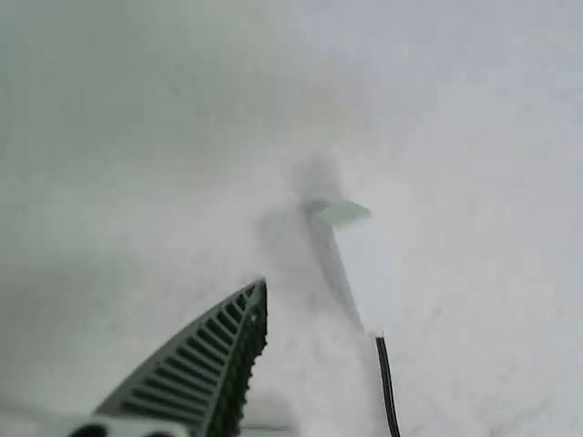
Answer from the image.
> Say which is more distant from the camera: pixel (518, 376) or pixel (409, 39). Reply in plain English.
Farther: pixel (518, 376)
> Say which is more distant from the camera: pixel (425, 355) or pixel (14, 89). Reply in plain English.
Farther: pixel (425, 355)
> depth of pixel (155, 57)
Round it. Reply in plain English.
Around 6 inches.
